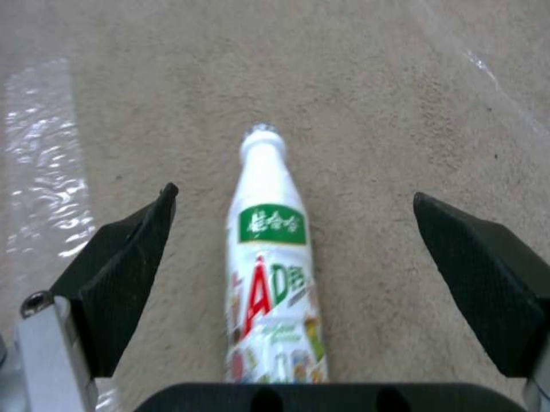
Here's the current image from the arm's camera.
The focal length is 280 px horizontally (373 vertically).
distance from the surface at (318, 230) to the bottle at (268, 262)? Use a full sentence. In the real scene, the surface at (318, 230) and the bottle at (268, 262) are separated by 3.1 inches, point to point.
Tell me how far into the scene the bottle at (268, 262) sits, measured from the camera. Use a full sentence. The distance from the camera to the bottle at (268, 262) is 5.7 inches.
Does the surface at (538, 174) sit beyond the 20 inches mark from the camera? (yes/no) no
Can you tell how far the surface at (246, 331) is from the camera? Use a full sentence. The surface at (246, 331) lies at roughly 5.2 inches from the camera.
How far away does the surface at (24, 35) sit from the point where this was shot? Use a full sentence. The distance from the camera to the surface at (24, 35) is 10.1 inches.
